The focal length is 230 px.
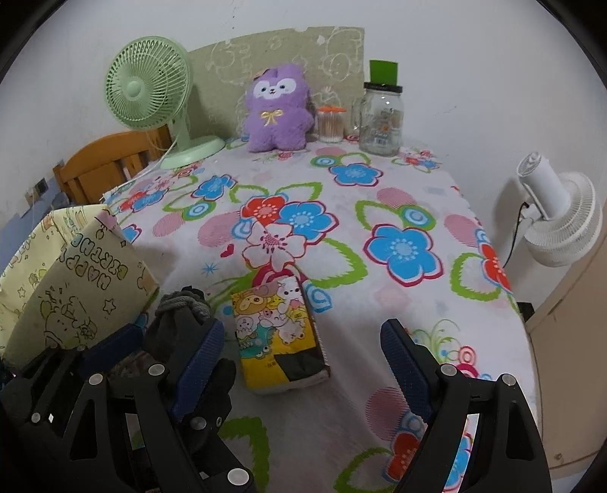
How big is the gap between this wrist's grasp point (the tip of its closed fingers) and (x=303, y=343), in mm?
15

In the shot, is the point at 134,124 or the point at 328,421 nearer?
the point at 328,421

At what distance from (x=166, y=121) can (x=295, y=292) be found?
0.464 meters

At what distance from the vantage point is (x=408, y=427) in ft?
0.352

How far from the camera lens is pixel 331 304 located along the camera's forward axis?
180mm

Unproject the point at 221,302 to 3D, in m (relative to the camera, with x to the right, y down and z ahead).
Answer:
(-0.067, 0.036, 0.187)

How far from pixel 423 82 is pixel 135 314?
2.171 ft

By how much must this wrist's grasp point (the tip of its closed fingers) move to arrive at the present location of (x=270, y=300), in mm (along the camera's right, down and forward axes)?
(-22, -9, 28)

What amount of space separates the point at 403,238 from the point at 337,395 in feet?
0.553

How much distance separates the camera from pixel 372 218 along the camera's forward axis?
0.255 metres

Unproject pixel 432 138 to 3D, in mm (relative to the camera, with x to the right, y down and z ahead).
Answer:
(327, -303, 459)

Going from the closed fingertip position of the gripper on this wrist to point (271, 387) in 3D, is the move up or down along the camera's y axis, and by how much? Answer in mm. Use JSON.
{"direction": "down", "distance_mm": 35}

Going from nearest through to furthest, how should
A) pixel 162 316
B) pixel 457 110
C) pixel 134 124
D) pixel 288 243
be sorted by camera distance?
pixel 162 316 < pixel 288 243 < pixel 134 124 < pixel 457 110

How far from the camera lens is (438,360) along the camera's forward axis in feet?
0.448

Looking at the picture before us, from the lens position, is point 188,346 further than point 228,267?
No

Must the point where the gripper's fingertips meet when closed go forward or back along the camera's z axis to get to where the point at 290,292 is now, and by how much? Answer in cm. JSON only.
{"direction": "forward", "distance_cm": 3.2}

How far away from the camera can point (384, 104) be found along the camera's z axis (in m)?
0.328

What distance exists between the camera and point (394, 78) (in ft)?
0.961

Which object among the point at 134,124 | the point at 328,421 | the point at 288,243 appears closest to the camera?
the point at 328,421

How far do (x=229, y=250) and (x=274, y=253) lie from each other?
0.048 metres

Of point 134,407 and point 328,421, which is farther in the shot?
point 328,421

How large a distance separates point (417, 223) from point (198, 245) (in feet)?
0.818

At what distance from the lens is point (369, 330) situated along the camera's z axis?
16.1 centimetres

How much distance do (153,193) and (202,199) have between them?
14.5 cm

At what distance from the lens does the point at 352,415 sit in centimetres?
11.9

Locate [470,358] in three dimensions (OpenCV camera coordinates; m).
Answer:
(0.129, 0.075, 0.132)

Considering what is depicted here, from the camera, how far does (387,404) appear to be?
4.75 inches
